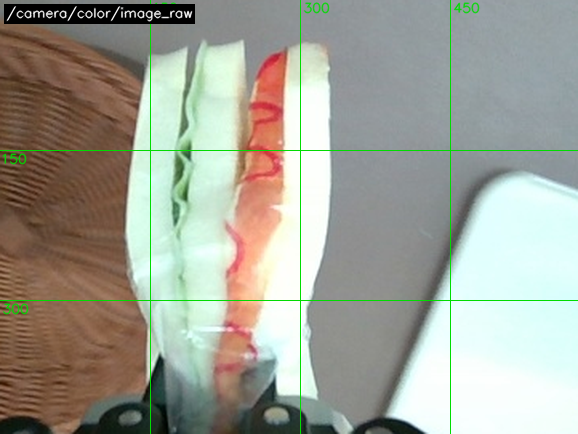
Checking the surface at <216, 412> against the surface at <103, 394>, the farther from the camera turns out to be the surface at <103, 394>.
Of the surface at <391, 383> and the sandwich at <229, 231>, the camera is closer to the sandwich at <229, 231>.
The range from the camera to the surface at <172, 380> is 131 millimetres.
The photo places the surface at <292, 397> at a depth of 132 millimetres.
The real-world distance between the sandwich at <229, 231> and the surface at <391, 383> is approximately 408 millimetres.
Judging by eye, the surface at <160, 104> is 142 millimetres from the camera.
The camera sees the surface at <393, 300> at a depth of 487 millimetres.
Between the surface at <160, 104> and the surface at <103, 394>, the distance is 362 millimetres.
